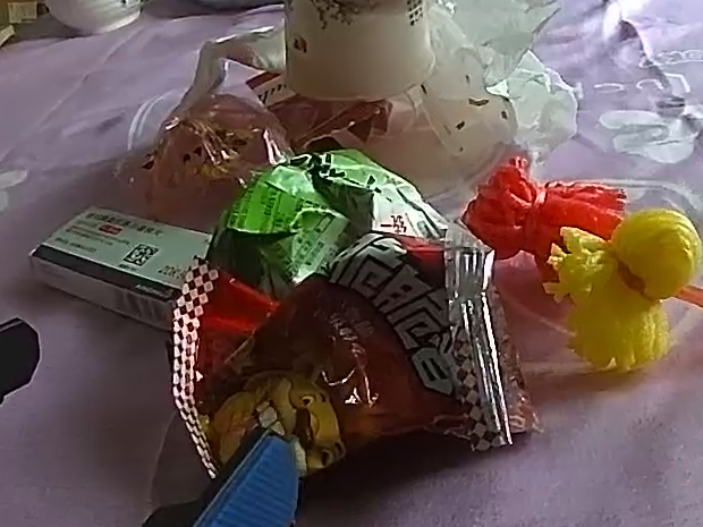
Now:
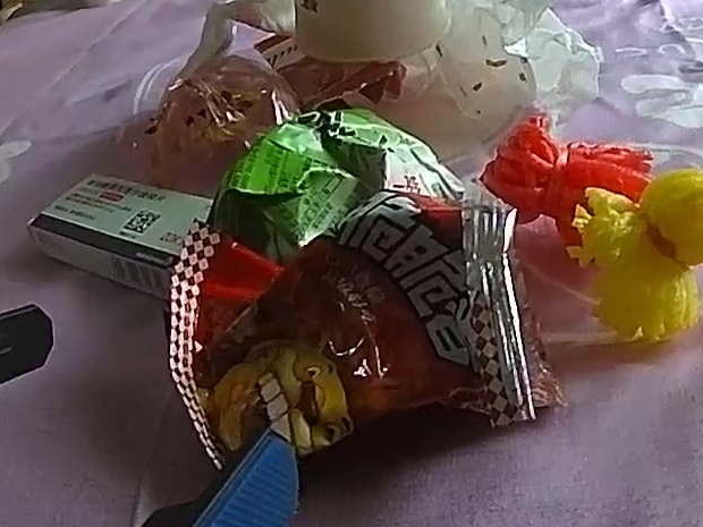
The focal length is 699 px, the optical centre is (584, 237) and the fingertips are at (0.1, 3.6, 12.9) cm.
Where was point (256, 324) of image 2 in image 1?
[253, 356]
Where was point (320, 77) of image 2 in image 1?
[310, 115]
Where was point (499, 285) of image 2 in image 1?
[478, 321]
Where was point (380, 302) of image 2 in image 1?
[369, 335]
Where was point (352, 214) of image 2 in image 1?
[342, 254]
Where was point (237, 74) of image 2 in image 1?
[230, 112]
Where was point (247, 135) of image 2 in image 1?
[241, 173]
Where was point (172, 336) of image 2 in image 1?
[175, 366]
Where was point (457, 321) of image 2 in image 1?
[440, 353]
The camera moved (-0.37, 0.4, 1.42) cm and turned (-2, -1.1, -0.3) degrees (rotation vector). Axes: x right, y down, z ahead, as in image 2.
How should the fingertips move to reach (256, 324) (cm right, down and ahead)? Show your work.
Match in image 1: (253, 356)
Lens distortion: too large to triangulate
Depth by eye ~ 16.9 cm
Right of the camera ~ -8.6 cm
Down from the camera ~ 2.3 cm
Offset = (right, down, depth) - fingertips = (-8.6, 2.3, 16.9) - (0.1, 3.6, 12.9) = (-8.7, -1.3, 4.0) cm
Between the fingers? no
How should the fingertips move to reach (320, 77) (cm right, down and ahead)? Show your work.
Match in image 1: (310, 115)
Lens distortion: too large to triangulate
Depth by eye ~ 31.5 cm
Right of the camera ~ -12.8 cm
Down from the camera ~ -7.7 cm
Offset = (right, down, depth) - fingertips = (-12.8, -7.7, 31.5) - (0.1, 3.6, 12.9) = (-12.9, -11.3, 18.6) cm
Between the fingers? no
